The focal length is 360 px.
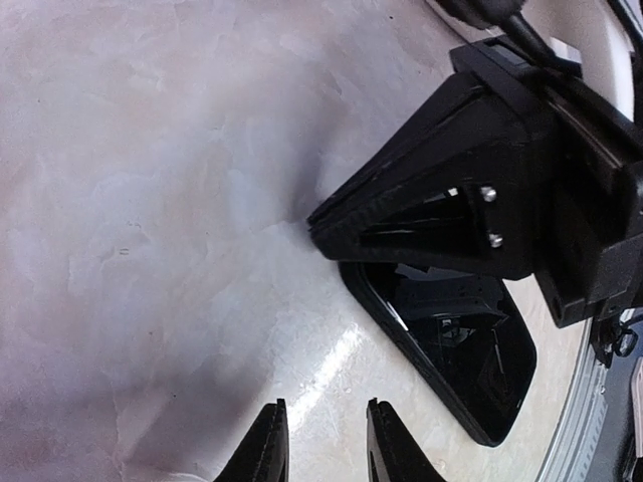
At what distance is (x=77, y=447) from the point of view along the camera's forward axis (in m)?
0.08

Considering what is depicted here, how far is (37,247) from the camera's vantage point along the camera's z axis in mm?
90

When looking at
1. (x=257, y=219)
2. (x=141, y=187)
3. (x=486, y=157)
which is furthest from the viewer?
(x=257, y=219)

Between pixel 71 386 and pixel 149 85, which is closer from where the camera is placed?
pixel 71 386

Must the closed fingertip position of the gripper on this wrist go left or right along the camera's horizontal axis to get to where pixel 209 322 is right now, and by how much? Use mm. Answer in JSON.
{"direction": "left", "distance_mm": 40}

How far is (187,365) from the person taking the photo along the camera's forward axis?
109 millimetres

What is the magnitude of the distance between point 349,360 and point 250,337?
43mm

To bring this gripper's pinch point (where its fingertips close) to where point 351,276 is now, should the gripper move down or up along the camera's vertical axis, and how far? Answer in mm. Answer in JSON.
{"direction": "up", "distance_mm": 36}

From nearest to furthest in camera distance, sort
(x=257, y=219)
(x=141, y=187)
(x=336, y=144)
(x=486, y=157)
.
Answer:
(x=486, y=157) < (x=141, y=187) < (x=257, y=219) < (x=336, y=144)

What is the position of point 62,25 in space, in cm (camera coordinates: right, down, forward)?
(-10.9, -9.1, 10.1)

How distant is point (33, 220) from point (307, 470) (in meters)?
0.14

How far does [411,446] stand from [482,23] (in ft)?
0.32

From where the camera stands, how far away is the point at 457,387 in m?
0.16

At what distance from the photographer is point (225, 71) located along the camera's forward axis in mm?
136

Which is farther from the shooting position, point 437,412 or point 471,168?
point 437,412

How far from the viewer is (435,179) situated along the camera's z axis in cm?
9.6

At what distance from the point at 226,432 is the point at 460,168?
0.377ft

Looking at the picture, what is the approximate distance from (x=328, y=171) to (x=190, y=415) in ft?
0.37

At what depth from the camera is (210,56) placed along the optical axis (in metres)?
0.13

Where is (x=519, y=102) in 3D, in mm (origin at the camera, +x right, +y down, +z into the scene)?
(56, -39, 85)

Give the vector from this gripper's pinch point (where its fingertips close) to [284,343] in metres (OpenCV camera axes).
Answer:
(-0.015, -0.013, 0.034)

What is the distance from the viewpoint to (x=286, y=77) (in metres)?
0.15

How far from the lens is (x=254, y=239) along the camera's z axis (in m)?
0.13

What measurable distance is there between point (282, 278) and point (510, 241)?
82 mm

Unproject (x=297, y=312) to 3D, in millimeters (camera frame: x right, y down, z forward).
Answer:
(-9, 27, 133)

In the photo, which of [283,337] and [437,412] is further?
[437,412]

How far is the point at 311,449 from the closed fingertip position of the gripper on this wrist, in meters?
0.04
